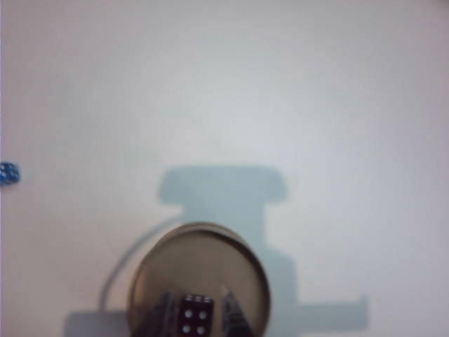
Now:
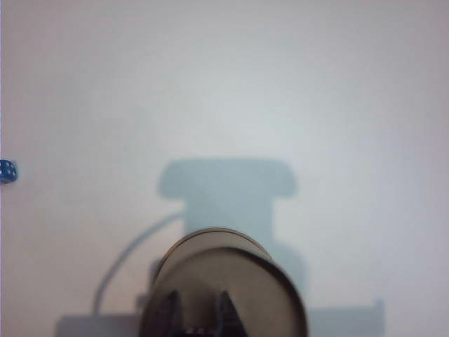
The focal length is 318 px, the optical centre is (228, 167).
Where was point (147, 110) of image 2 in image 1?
[146, 121]
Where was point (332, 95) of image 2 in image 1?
[319, 106]
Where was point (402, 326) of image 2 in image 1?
[384, 321]
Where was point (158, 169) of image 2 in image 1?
[156, 176]
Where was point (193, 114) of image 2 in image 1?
[189, 124]
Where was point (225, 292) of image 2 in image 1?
moved
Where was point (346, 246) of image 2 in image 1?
[332, 247]
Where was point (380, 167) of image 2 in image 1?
[364, 173]
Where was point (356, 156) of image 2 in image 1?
[341, 163]
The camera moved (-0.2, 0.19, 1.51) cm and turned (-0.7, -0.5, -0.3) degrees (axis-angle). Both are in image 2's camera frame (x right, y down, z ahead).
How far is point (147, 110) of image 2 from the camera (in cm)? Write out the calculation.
In image 1: (146, 121)
Lens distortion: small
Corrected for the turn = (146, 121) rotated by (0.7, 0.5, 0.3) degrees = (149, 117)
Shift in y = 117 − 110 = 7 px, too small to triangulate
Estimated depth ≈ 21.3 cm
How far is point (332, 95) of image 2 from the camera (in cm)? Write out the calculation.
In image 1: (319, 106)
Lens distortion: small
Corrected for the turn = (319, 106) rotated by (0.7, 0.5, 0.3) degrees = (323, 102)
Shift in x = 323 − 332 = -9 px, too small to triangulate
Estimated depth ≈ 22.6 cm
